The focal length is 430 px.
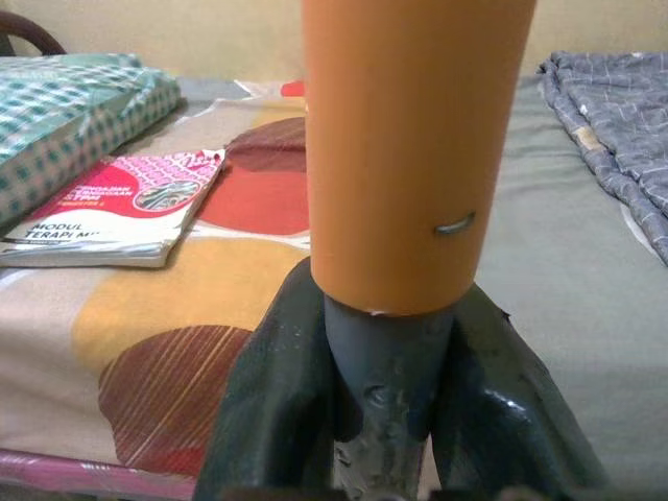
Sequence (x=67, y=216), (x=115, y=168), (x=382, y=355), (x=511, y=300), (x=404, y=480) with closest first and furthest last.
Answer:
(x=382, y=355)
(x=404, y=480)
(x=511, y=300)
(x=67, y=216)
(x=115, y=168)

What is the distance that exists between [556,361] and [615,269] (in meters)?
0.14

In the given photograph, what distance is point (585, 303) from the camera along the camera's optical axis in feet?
1.26

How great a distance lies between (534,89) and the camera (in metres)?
0.89

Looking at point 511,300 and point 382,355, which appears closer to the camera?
point 382,355

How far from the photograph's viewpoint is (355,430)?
0.07 metres

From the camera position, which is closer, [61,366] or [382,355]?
[382,355]

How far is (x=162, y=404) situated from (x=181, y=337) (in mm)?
82

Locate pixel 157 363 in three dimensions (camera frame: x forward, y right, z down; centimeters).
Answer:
(40.1, -17.1, 10.8)

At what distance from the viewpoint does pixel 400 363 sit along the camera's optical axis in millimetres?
62

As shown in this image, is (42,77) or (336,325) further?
(42,77)

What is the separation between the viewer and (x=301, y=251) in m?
0.47

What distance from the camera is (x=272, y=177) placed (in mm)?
609

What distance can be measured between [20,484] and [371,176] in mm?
666

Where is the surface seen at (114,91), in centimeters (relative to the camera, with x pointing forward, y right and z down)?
(69.1, -36.5, -25.9)

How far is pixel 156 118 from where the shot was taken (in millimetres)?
789

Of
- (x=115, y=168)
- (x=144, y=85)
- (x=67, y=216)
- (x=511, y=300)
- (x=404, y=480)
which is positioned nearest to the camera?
(x=404, y=480)

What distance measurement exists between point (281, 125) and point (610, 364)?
62.6 cm

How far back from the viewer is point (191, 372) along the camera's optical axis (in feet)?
1.31

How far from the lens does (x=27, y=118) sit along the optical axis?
1.767ft

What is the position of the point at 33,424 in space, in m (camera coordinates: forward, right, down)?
(0.473, -0.340, 0.195)

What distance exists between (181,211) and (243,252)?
107mm

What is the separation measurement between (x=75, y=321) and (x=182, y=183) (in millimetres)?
242
